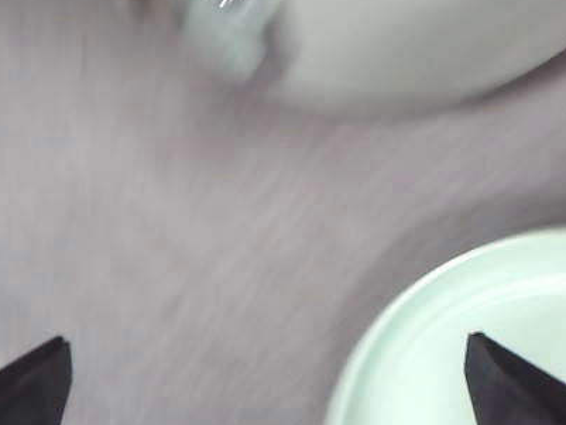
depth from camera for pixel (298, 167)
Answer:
31.8 cm
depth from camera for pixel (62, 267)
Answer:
33.3 cm
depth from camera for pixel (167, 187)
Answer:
33.0 cm
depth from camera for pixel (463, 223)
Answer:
29.7 cm
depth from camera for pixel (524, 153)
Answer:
29.9 cm
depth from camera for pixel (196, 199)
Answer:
32.6 cm
